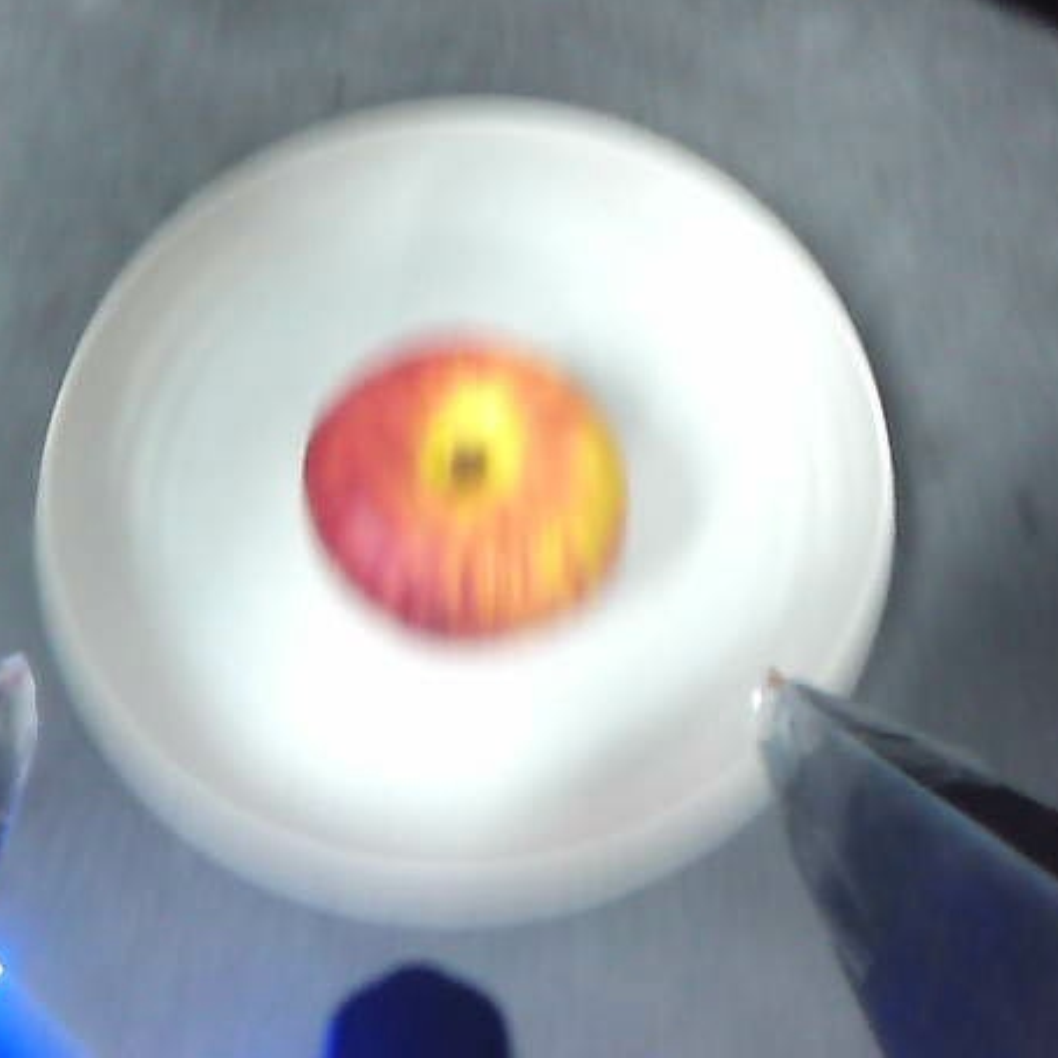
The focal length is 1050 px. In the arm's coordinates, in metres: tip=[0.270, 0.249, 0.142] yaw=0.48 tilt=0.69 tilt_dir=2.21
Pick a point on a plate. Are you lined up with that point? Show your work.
Plate: at (379, 771)
Spot straight below the gripper: (464, 758)
Gap right in the image: about -0.021 m
Gap up in the image: about -0.003 m
Image right, in the arm's axes = (cos(yaw), sin(yaw)) = (cos(0.48), sin(0.48)) = (0.887, 0.462)
Image up, in the arm's axes = (-sin(yaw), cos(yaw)) = (-0.462, 0.887)
Move = gap right * image right + gap up * image up = -0.021 * (0.887, 0.462) + (-0.003) * (-0.462, 0.887) = (-0.017, -0.012) m
Target = tip + move = (0.270, 0.249) + (-0.017, -0.012) = (0.253, 0.237) m
Distance to move = sqrt((-0.017)^2 + (-0.012)^2) = 0.021 m
Lined up (within 0.02 m)? 0.021 >= 0.02, so no
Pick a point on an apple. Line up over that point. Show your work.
Apple: at (463, 468)
Spot straight below the gripper: (464, 758)
Gap right in the image: about 0.004 m
Gap up in the image: about 0.051 m
Image right, in the arm's axes = (cos(yaw), sin(yaw)) = (cos(0.48), sin(0.48)) = (0.887, 0.462)
Image up, in the arm's axes = (-sin(yaw), cos(yaw)) = (-0.462, 0.887)
Move = gap right * image right + gap up * image up = 0.004 * (0.887, 0.462) + 0.051 * (-0.462, 0.887) = (-0.020, 0.047) m
Target = tip + move = (0.270, 0.249) + (-0.020, 0.047) = (0.250, 0.296) m
Distance to move = sqrt((-0.020)^2 + 0.047^2) = 0.051 m
Lined up before moving (within 0.02 m)? 0.051 >= 0.02, so no
